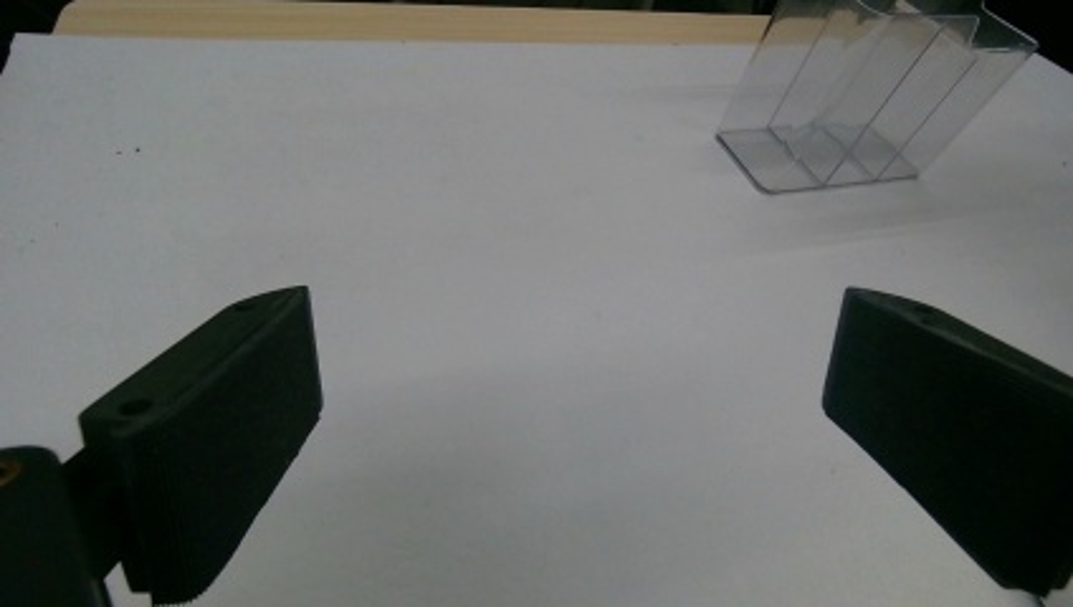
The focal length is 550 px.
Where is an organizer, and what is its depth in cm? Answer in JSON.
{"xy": [874, 74], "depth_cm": 26.8}
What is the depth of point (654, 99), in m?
0.356
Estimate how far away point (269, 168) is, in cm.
25.7
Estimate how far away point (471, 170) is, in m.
0.281
